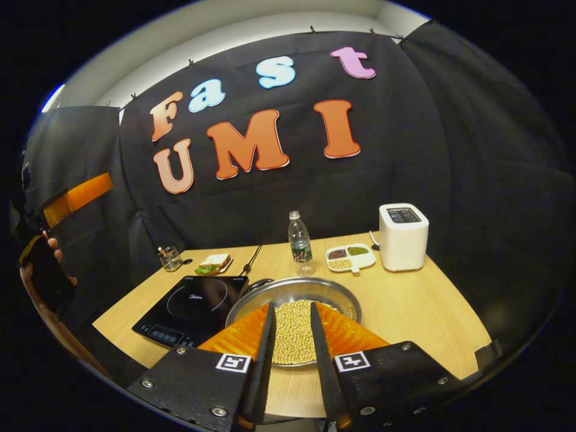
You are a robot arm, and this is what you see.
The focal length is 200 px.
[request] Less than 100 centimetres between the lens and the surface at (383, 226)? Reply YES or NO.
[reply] YES
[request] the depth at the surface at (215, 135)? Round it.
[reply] 76 centimetres
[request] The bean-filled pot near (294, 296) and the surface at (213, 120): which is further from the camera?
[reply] The surface at (213, 120)
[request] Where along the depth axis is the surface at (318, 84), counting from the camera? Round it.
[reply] 62 centimetres
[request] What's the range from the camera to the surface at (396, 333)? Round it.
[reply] 25 centimetres
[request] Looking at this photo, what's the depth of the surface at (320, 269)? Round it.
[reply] 58 centimetres
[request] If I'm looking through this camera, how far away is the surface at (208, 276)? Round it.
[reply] 54 centimetres
